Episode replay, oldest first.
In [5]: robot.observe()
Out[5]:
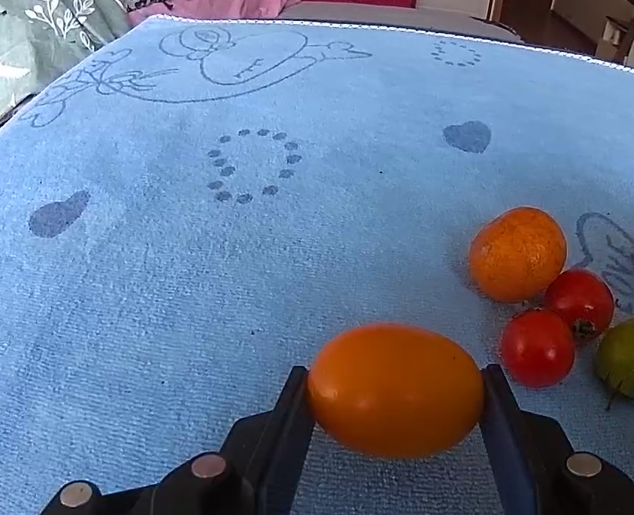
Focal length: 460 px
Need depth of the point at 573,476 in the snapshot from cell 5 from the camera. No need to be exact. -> 7 centimetres
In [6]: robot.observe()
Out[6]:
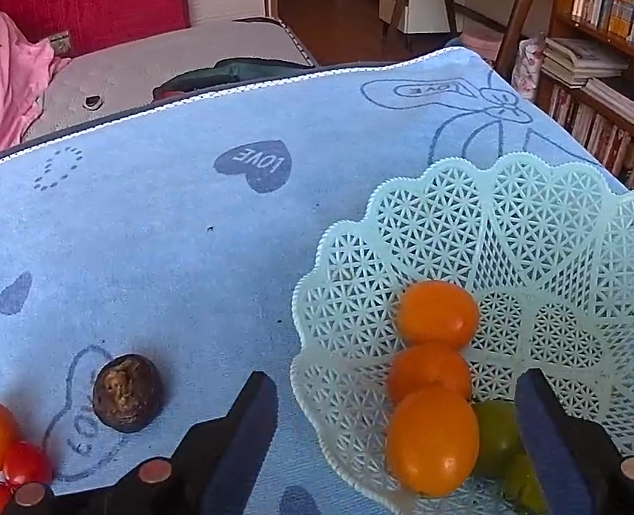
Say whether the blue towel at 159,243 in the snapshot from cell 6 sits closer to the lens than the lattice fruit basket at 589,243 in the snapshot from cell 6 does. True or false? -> False
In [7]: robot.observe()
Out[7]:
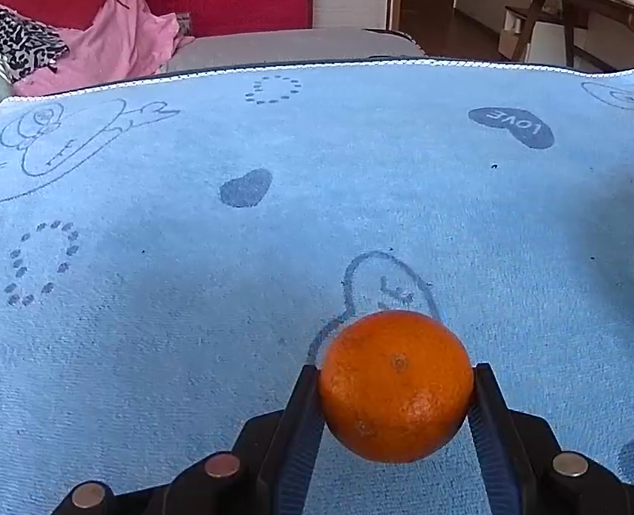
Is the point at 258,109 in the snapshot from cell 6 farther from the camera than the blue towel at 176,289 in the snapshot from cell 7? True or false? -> True
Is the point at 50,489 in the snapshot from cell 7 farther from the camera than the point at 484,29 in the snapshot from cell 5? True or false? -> False
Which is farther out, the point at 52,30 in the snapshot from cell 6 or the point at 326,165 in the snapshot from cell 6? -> The point at 52,30 in the snapshot from cell 6
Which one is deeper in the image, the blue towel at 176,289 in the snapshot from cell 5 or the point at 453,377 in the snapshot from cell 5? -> The blue towel at 176,289 in the snapshot from cell 5
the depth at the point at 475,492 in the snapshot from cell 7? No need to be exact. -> 14 centimetres
